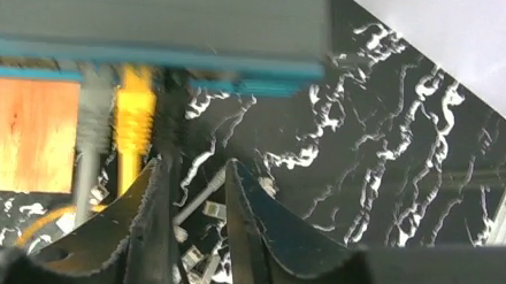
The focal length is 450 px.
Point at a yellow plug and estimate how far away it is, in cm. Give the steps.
Pixel: (136, 98)
Endpoints: (115, 129), (149, 131)
Apparent size = √((149 - 115)² + (131 - 129)²) = 34 px
Physical size ≈ 1.2 cm
Depth = focal length × physical size / apparent size = 450 × 1.2 / 34 = 15.9 cm
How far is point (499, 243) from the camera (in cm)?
55.5
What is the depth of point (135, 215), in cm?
9.6
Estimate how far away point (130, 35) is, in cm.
15.4
